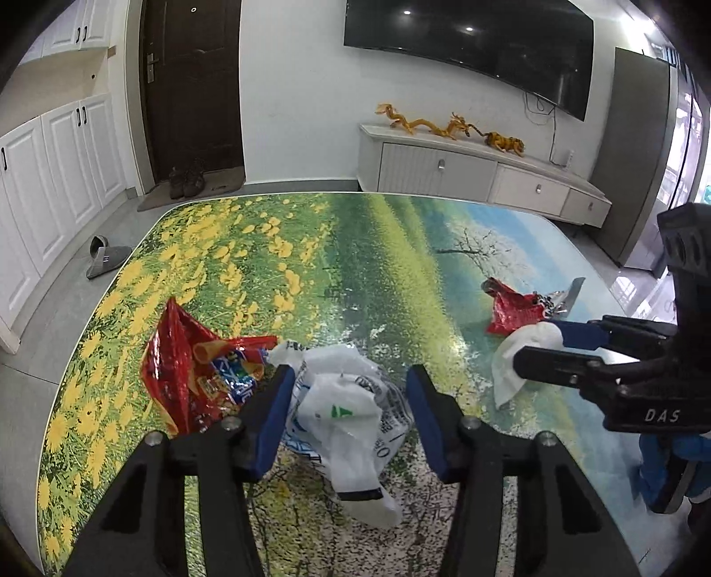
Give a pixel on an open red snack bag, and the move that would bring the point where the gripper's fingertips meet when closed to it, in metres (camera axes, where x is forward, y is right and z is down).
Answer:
[187,364], offset (-0.031, -0.070, -0.007)

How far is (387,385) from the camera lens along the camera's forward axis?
114 millimetres

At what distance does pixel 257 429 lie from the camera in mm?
73

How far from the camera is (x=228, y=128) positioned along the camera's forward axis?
1537mm

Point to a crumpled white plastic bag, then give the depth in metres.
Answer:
[347,400], 0.100 metres

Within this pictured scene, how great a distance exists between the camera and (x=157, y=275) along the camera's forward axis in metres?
0.211

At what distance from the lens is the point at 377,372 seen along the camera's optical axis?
116mm

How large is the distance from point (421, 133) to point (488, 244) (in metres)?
1.099

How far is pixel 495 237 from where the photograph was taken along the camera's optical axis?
0.947 ft

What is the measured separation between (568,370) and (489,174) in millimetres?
1324

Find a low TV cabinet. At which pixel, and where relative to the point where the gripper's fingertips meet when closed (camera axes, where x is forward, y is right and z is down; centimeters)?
(467, 173), offset (97.9, 54.5, -62.9)

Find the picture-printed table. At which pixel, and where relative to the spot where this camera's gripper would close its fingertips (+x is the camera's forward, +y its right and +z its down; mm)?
(356, 266), offset (100, 4, -62)

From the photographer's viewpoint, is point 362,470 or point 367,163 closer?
point 362,470

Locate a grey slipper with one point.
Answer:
(105,262)

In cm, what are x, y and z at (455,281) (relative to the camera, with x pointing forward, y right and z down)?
(22.5, 9.0, -1.6)

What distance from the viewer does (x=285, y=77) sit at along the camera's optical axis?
37.31 inches

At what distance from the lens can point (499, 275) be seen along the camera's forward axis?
23.7 cm

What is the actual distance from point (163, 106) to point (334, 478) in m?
2.392

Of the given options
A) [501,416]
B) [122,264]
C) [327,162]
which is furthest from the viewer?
[327,162]

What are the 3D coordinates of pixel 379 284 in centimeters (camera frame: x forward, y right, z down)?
(21.6, 2.2, -1.2)

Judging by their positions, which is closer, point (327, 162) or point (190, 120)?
point (327, 162)

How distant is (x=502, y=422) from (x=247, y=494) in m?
0.149
